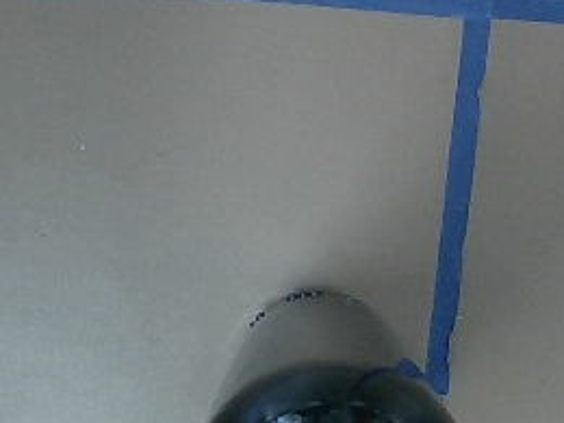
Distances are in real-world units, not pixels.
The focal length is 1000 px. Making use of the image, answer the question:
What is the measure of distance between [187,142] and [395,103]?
0.08 m

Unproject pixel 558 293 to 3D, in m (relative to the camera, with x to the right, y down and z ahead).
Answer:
(0.106, 0.032, 0.382)

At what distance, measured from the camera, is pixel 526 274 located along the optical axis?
1.252 feet

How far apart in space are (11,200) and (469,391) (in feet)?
0.62

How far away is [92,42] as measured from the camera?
0.38 meters

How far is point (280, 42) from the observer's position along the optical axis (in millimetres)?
376

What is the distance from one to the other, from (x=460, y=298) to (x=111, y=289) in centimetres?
13.4

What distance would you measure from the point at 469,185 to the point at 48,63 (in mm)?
164

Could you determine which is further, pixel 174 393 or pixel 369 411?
pixel 174 393

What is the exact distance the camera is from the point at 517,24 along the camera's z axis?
1.229ft

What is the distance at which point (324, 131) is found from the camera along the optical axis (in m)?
0.38

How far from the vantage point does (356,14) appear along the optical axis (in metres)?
0.38

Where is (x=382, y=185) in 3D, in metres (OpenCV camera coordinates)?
(0.038, -0.010, 0.380)

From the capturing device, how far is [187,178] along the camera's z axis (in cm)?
38.1

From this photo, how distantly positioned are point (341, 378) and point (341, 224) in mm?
148

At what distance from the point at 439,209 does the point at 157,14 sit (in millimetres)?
128

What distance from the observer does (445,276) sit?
15.03 inches

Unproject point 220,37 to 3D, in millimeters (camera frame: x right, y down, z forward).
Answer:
(-23, -64, 377)

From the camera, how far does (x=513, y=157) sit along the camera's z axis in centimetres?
37.8
